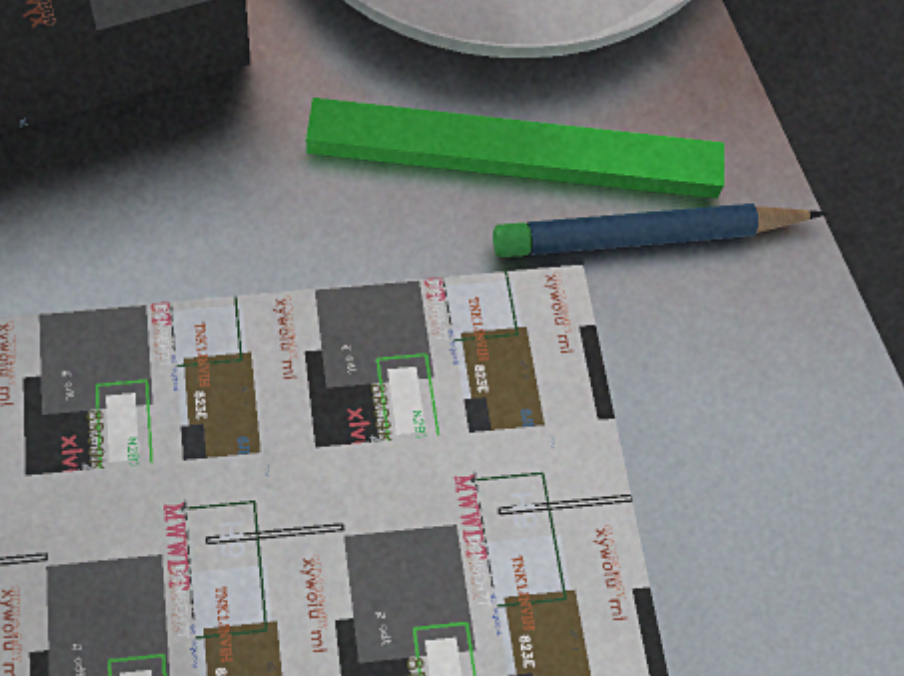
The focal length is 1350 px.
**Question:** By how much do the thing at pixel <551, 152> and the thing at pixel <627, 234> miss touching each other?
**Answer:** Around 7 millimeters

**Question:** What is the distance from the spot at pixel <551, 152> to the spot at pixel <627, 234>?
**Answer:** Around 40 millimeters

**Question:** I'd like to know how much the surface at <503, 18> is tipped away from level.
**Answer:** Around 0 degrees

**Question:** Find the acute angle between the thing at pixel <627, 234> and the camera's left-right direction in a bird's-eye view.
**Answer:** Around 8 degrees

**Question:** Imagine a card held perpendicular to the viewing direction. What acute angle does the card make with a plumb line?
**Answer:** Around 62 degrees

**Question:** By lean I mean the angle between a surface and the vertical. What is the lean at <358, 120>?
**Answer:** Around 90 degrees

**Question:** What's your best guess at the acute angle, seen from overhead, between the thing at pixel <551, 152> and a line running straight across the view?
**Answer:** Around 5 degrees

